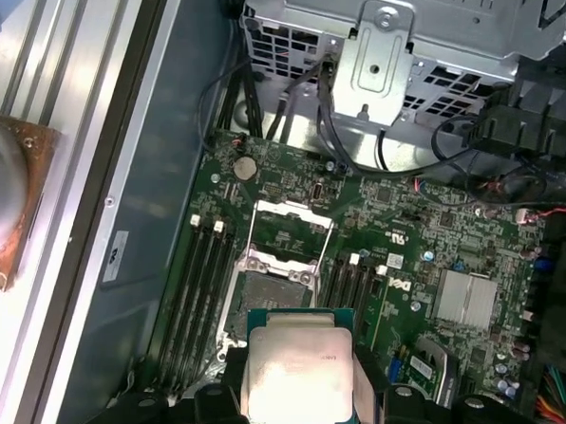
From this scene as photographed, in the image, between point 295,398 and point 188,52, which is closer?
point 295,398

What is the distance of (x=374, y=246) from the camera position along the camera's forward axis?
1.068ft

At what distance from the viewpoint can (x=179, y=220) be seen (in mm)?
321

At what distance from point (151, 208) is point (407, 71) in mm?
195

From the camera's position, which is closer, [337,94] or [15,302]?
[337,94]

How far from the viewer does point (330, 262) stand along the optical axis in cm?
32.3

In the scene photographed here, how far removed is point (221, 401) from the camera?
10.0 cm

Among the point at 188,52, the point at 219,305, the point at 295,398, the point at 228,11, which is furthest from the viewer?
the point at 219,305

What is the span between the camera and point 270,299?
1.045 ft

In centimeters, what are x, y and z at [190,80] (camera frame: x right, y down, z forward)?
(-6.3, -9.0, 25.6)

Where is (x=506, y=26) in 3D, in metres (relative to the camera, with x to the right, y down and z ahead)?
(0.152, -0.127, 0.255)

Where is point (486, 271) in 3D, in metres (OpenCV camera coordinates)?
(0.174, 0.051, 0.321)

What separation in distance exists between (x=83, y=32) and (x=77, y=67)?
36 millimetres

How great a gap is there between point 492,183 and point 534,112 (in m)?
0.078

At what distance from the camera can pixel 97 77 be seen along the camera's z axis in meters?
0.359

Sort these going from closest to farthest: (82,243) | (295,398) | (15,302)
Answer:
1. (295,398)
2. (82,243)
3. (15,302)

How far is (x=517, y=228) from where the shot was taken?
0.327 meters

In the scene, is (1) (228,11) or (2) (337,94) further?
(1) (228,11)

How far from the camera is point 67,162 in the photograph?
0.353 metres

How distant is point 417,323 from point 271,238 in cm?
14.4

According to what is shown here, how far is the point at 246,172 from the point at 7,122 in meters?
0.232

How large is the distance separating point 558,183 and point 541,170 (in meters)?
0.014

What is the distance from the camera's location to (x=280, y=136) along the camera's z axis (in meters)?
0.348
